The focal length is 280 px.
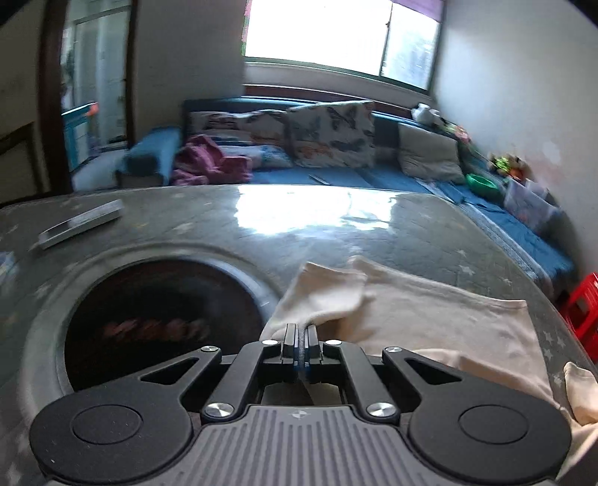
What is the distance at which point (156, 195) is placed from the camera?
447 millimetres

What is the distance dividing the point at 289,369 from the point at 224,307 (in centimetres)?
19.4

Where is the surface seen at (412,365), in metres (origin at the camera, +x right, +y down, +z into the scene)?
(0.039, 0.036, 0.087)

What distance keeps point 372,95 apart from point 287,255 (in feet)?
8.800

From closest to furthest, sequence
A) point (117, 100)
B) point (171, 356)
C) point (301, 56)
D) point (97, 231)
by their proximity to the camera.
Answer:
point (171, 356)
point (97, 231)
point (301, 56)
point (117, 100)

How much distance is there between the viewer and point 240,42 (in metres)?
1.364

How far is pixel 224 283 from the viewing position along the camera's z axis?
0.999 ft

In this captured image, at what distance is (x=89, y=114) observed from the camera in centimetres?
220.8

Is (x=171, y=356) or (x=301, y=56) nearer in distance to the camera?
(x=171, y=356)

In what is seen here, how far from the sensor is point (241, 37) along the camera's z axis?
1344 mm

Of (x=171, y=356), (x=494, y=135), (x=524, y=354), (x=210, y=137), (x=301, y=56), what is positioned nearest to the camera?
(x=171, y=356)

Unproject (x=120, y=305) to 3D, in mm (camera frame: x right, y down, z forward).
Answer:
(-195, 47, 253)

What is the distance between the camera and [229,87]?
5.082ft

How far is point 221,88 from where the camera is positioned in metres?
1.534

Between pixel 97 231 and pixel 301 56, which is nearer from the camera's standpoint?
pixel 97 231

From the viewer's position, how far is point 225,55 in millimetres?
1398

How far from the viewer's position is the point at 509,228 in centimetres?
136.7

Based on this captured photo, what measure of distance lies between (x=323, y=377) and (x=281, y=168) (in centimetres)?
156.8

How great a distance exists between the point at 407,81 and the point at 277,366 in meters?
3.271

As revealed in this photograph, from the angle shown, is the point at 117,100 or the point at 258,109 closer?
the point at 258,109

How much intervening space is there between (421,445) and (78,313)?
12.87 inches

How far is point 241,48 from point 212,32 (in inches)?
9.27

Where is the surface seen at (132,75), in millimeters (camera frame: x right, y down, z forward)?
(-1113, -1232, 1269)
